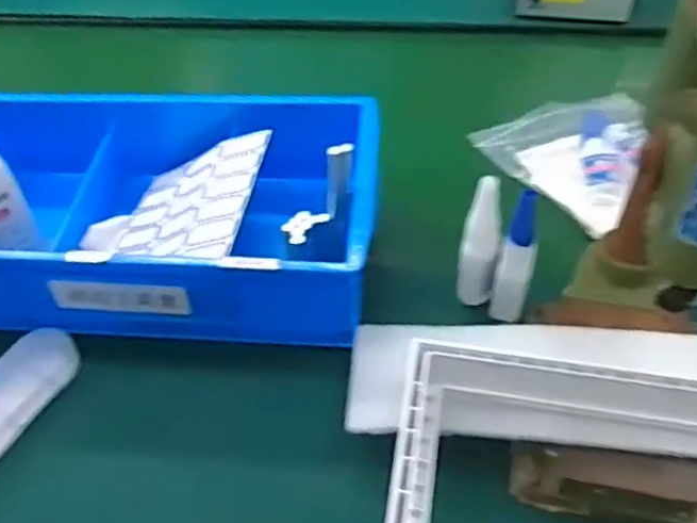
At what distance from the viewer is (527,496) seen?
17.50 inches

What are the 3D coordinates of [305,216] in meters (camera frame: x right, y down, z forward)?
(-0.032, -0.032, 0.525)

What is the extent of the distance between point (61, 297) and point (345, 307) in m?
0.20

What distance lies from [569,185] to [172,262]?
1.156 feet

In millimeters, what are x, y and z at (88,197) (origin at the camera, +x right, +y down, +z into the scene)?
(-212, -52, 575)

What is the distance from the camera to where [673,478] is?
0.42 meters

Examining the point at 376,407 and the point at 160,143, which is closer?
the point at 376,407

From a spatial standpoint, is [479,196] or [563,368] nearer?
[563,368]

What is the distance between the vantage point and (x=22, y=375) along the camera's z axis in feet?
1.60

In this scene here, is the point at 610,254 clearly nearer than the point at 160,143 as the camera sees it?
Yes

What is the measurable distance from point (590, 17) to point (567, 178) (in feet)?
0.86

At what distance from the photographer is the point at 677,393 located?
1.376 ft

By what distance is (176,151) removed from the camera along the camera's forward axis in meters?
0.69

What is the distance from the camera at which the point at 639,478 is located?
420 mm

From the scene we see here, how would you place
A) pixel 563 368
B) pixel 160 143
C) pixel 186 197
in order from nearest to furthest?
pixel 563 368 → pixel 186 197 → pixel 160 143

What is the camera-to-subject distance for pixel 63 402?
499mm

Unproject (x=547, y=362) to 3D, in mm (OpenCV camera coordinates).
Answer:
(119, 61, 439)

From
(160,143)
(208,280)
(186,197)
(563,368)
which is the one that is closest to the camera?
(563,368)

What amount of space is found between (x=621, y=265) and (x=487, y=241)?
93 millimetres

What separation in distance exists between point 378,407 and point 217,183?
0.22m

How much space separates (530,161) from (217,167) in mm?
281

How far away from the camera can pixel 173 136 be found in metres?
0.68

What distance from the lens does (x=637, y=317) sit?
1.615ft
